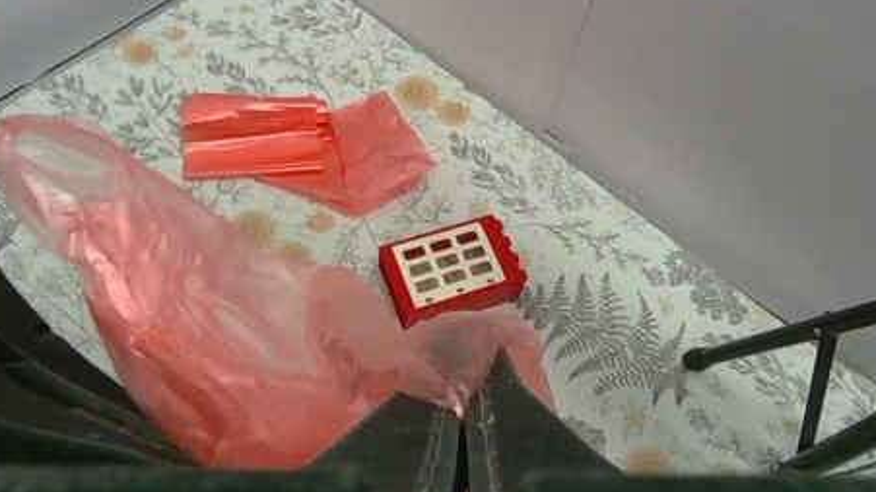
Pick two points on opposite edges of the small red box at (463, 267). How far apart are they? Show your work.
Actual size ≈ 10.2 cm
Edges: (388, 289), (515, 253)
Size in pixels = √((515 − 388)² + (289 − 253)²) = 132 px
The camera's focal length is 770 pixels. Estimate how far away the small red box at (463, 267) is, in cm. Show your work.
Depth = focal length × actual size ÷ size in pixels = 770 × 10.2 ÷ 132 = 59.5 cm
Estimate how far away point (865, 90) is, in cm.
47.1
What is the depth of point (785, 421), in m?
0.582
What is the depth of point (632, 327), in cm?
60.8
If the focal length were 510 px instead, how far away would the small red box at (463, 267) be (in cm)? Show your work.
Depth = focal length × actual size ÷ size in pixels = 510 × 10.2 ÷ 132 = 39.4 cm
